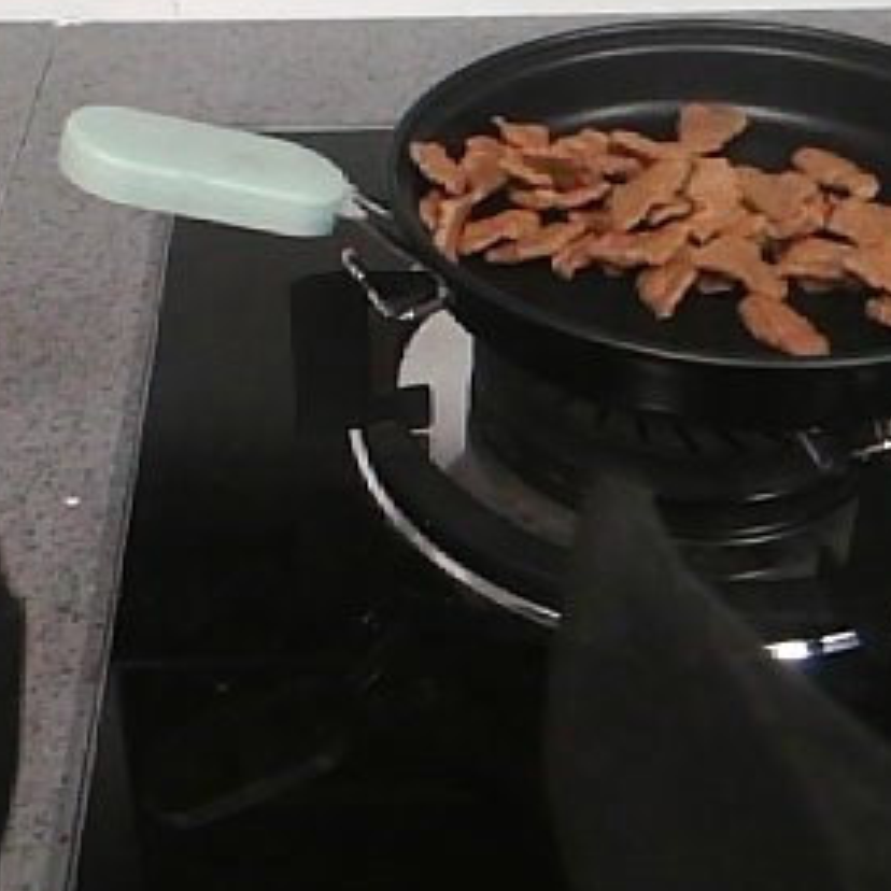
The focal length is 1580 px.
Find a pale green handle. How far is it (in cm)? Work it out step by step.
Pixel: (133, 156)
Edges: (64, 143), (346, 199)
Size in the image = √((346 − 64)² + (199 − 143)²) = 288 px
True size ≈ 6.4 cm
Depth = focal length × true size ÷ size in the image = 1580 × 6.4 ÷ 288 = 35.1 cm
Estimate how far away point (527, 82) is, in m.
0.445
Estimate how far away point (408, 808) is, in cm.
33.9
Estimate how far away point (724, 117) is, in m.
0.449
